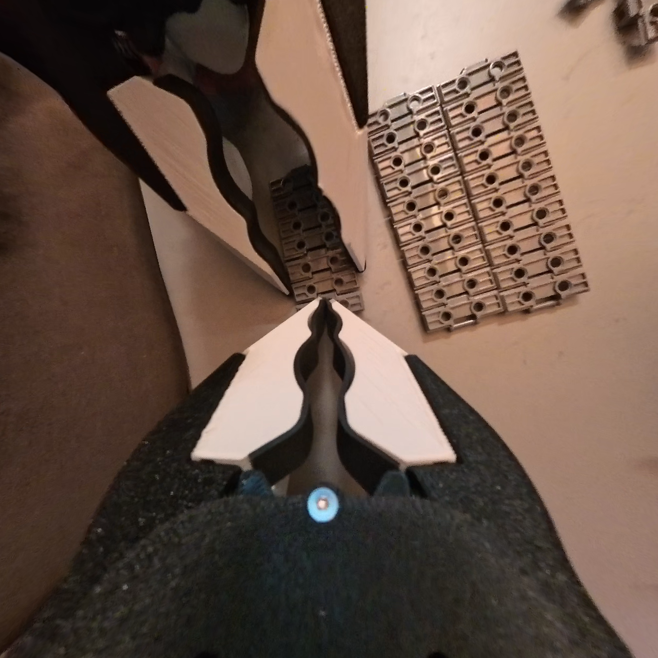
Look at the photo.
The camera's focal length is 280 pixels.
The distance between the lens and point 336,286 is 16 cm.
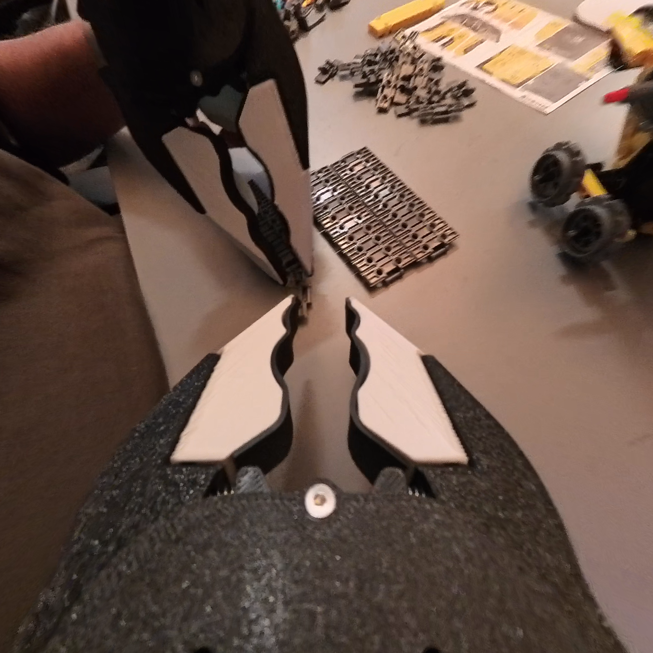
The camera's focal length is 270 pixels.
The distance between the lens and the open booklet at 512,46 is 28 cm.
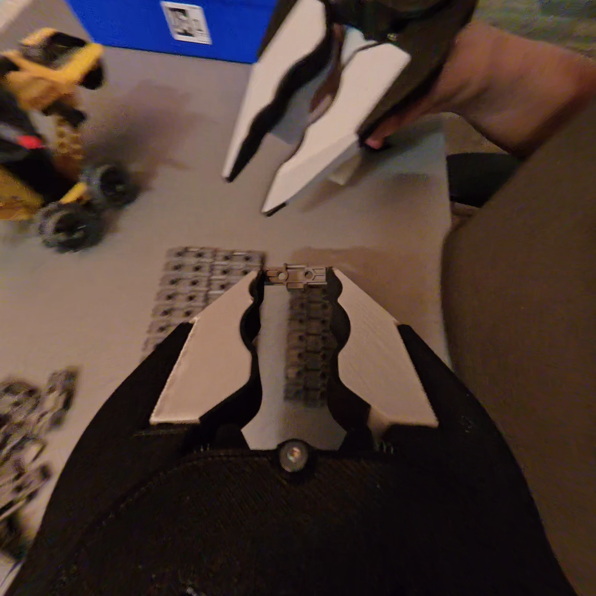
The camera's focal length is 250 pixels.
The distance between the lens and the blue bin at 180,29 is 27 cm.
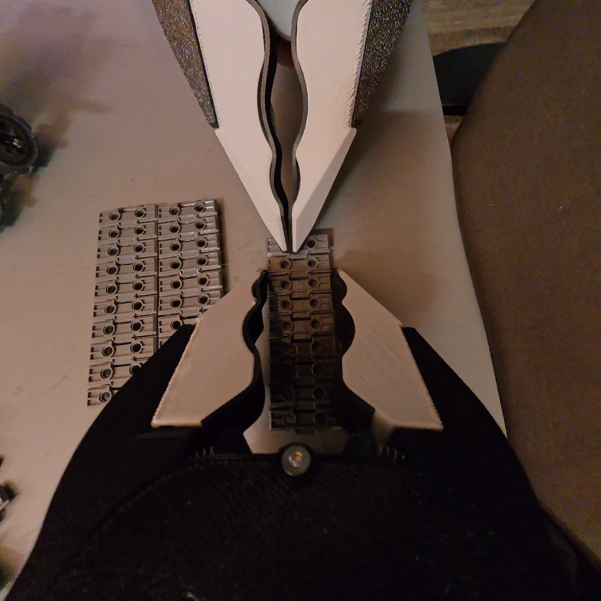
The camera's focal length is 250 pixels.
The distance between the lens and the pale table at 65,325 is 15 cm.
